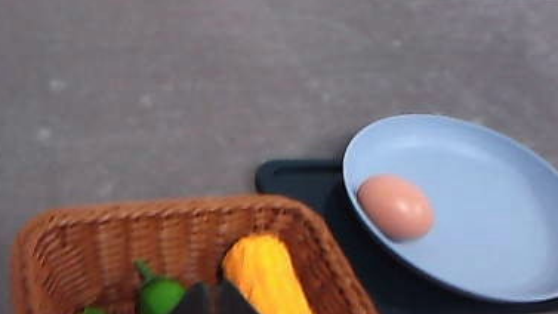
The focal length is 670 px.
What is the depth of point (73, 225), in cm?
41.0
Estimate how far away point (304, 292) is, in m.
0.435
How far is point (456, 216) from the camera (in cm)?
56.8
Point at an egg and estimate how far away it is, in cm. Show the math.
Pixel: (398, 208)
Endpoints: (368, 177), (424, 233)
Size in the image = sqrt((424 - 368)^2 + (233 - 177)^2) = 79 px
Physical size: about 5.9 cm
Distance from the camera = focal length * physical size / size in the image = 670 * 5.9 / 79 = 50.0 cm
